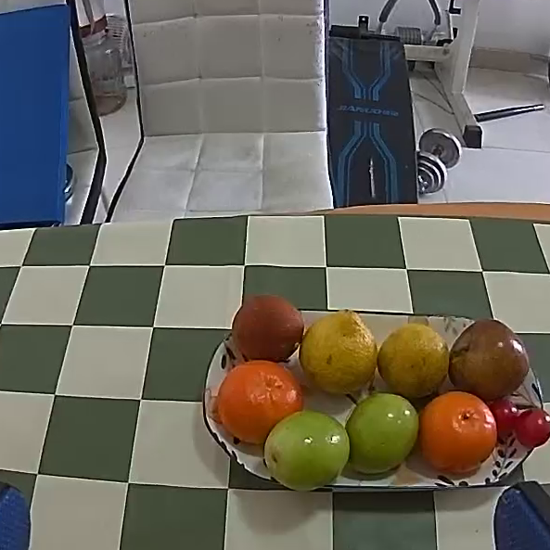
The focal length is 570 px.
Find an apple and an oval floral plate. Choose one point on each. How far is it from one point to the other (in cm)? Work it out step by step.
Apple: pixel (385, 424), depth ≈ 40.1 cm
Oval floral plate: pixel (411, 474), depth ≈ 41.5 cm
Gap across the image ≈ 5.0 cm
Depth gap = 41.5 - 40.1 = 1.4 cm
Distance = √(gap across the image² + depth gap²) = √(5.0² + 1.4²) = 5.2 cm
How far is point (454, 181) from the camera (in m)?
1.75
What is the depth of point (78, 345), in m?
0.52
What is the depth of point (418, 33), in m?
2.04
